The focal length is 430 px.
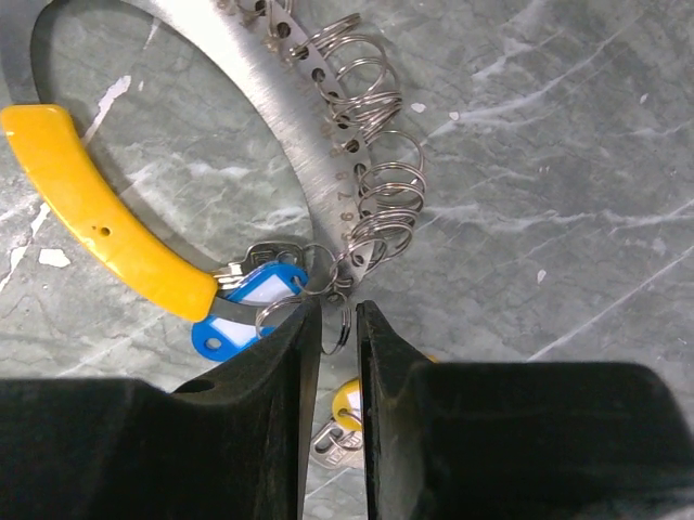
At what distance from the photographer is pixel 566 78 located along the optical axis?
0.150 meters

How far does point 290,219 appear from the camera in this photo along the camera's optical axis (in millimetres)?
148

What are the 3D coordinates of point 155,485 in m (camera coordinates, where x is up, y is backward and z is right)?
(-0.021, -0.039, -0.018)

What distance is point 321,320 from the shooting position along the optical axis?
0.498ft

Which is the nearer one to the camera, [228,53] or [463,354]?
[228,53]

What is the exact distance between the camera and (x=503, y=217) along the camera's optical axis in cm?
16.2

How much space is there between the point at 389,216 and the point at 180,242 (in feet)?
0.238

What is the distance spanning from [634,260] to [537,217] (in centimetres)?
5.3

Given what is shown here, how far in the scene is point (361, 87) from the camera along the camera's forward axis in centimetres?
13.9

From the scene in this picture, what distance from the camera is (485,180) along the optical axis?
0.156 meters

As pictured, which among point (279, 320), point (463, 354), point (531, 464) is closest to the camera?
point (531, 464)

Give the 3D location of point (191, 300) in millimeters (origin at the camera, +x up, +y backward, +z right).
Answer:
(-15, -145, -56)

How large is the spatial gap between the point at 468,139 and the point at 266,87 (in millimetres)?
71

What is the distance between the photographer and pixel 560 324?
0.182 metres

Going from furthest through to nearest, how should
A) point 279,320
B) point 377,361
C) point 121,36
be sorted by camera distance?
point 279,320, point 121,36, point 377,361

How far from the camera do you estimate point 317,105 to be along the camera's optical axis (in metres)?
0.135

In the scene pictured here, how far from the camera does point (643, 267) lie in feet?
0.592

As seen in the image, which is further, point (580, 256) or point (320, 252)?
point (580, 256)

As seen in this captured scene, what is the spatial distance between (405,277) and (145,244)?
9.1cm

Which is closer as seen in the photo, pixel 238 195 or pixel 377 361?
pixel 377 361

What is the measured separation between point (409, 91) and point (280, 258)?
7.2cm

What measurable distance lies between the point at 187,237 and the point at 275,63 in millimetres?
64

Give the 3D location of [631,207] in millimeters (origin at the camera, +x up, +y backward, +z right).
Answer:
(20, -170, 112)
